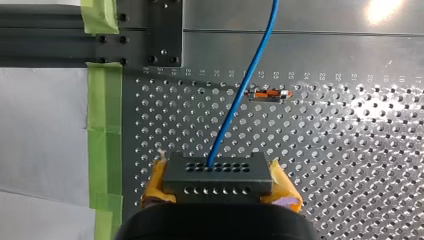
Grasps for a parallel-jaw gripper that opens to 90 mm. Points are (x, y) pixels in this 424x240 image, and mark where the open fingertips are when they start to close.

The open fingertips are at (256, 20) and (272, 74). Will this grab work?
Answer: No

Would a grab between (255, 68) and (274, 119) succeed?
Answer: Yes

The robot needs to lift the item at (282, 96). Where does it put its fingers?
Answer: [[265, 110], [267, 77]]

